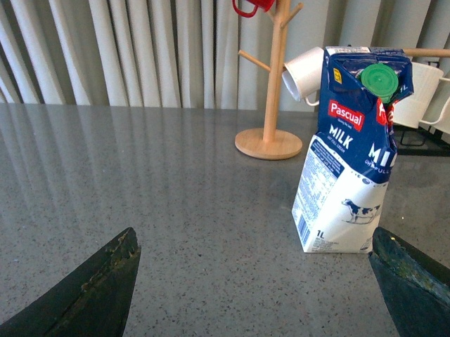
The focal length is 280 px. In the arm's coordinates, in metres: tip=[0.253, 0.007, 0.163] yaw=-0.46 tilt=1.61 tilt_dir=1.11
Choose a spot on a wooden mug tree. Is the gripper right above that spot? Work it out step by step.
Wooden mug tree: pixel (271, 140)
Going straight down, the gripper lands: below the image
Gap right in the image ≈ 0.087 m
Gap up in the image ≈ 0.417 m
Image right, in the arm's axes = (cos(yaw), sin(yaw)) = (cos(-0.46), sin(-0.46)) = (0.896, -0.444)
Image up, in the arm's axes = (-sin(yaw), cos(yaw)) = (0.444, 0.896)
Move = gap right * image right + gap up * image up = 0.087 * (0.896, -0.444) + 0.417 * (0.444, 0.896) = (0.263, 0.335) m
New position = tip + move = (0.253, 0.007) + (0.263, 0.335) = (0.516, 0.342) m
Length of the move = sqrt(0.263^2 + 0.335^2) = 0.426 m
Lined up (within 0.02 m)? 0.426 >= 0.02, so no
